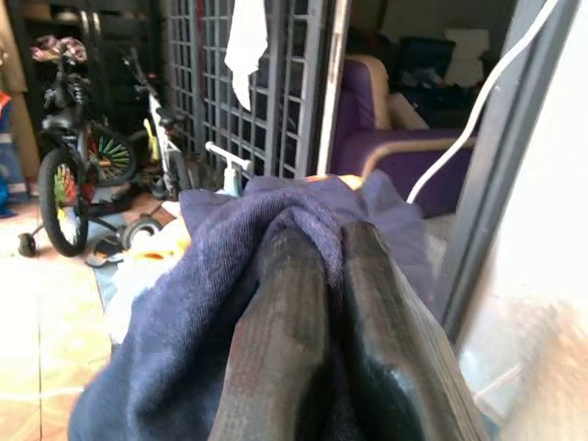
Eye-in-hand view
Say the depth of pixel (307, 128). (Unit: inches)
Roughly 54.4 inches

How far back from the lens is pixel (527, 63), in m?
Roughly 0.693 metres

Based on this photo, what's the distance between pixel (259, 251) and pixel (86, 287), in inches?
Roughly 60.7 inches

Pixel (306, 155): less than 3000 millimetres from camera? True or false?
True

